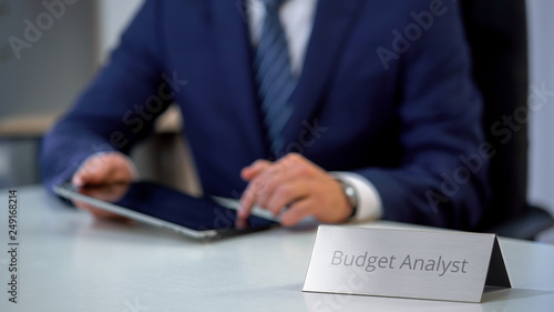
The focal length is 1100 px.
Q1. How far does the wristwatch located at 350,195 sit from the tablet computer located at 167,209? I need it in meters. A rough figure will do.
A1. 0.20 m

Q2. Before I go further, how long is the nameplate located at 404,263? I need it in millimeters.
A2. 158 mm

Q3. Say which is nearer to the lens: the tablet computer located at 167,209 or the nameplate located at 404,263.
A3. The nameplate

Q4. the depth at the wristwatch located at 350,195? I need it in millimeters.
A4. 1223 mm

